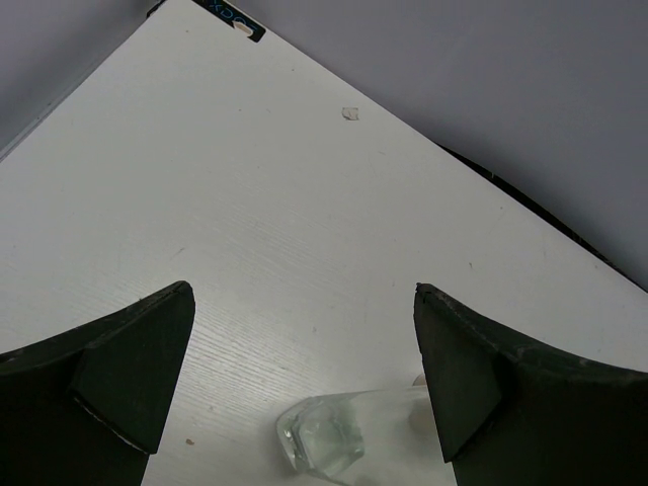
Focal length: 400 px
3D distance between point [77, 234] and point [186, 65]:
23.8 cm
depth to point [345, 434]:
37.4 cm
depth to point [559, 275]:
62.4 cm
depth reading for point [63, 401]:
7.4 cm
